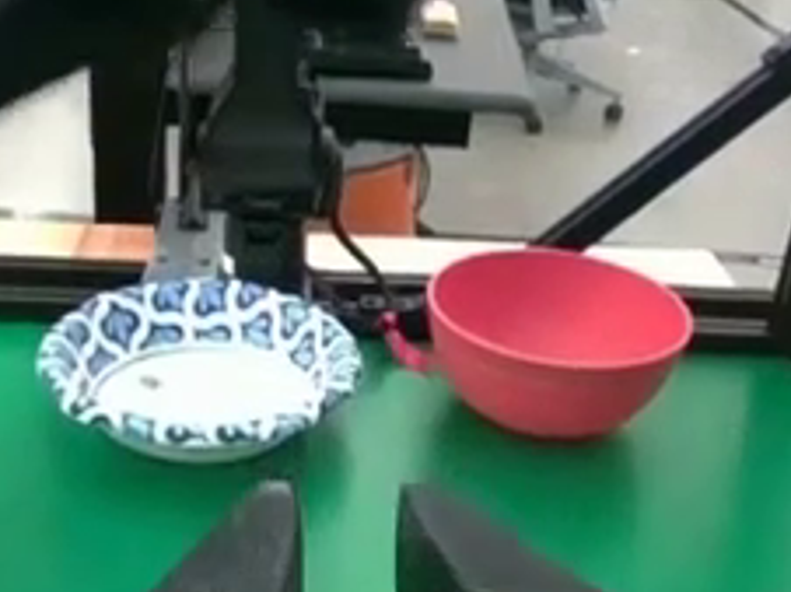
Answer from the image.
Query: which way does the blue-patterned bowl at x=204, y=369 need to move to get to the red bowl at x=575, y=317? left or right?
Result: right
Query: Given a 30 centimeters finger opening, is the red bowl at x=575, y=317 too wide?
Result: no
